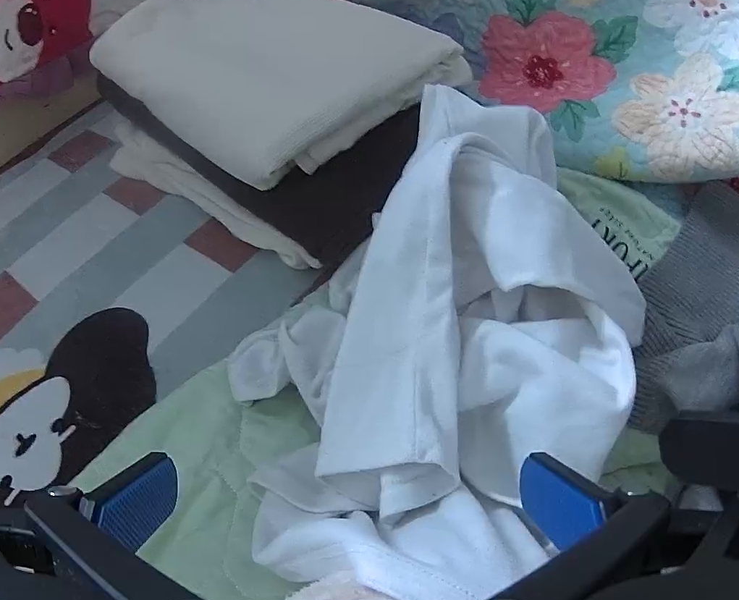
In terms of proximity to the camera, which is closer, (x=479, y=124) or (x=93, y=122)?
(x=479, y=124)

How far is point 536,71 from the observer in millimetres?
558

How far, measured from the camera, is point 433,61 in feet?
1.453

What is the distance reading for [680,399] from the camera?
353mm

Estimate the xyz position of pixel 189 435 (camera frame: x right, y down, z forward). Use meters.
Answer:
(-0.121, 0.090, 0.350)

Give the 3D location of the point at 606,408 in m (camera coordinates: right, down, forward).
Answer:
(0.130, 0.057, 0.279)

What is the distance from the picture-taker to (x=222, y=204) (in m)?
0.469

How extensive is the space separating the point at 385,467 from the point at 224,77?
32.9 centimetres

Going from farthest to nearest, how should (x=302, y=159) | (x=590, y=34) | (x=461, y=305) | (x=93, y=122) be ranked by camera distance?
(x=93, y=122)
(x=590, y=34)
(x=302, y=159)
(x=461, y=305)

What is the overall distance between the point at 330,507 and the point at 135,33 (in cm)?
43.6

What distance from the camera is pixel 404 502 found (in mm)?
270

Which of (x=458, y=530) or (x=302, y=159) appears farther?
(x=302, y=159)

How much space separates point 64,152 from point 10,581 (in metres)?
0.630

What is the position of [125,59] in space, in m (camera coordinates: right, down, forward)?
(-0.215, -0.221, 0.430)

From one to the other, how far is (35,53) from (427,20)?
451mm

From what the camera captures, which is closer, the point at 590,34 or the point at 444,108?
the point at 444,108

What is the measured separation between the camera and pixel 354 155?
43.5 centimetres

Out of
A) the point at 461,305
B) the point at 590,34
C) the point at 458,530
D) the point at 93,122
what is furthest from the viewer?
the point at 93,122

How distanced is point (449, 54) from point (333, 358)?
0.974ft

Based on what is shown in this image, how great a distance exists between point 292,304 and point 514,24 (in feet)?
1.255

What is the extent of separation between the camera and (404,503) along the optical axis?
270 mm

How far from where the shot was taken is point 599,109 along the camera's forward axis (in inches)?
19.46

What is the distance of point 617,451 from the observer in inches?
14.33
